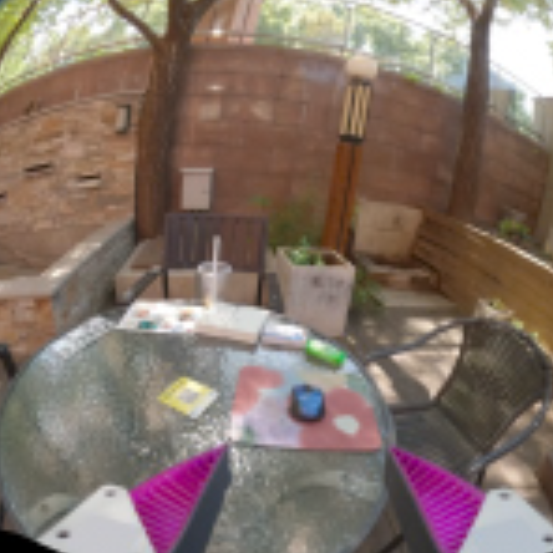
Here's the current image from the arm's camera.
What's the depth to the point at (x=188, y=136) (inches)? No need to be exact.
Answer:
127 inches
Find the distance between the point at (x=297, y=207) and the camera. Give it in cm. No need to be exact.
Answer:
360 centimeters
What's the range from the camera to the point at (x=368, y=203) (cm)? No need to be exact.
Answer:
352 centimeters
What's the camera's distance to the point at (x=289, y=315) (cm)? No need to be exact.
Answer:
209 centimeters
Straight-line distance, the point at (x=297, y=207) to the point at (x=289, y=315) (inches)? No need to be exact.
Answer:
72 inches
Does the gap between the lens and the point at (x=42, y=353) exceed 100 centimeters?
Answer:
no
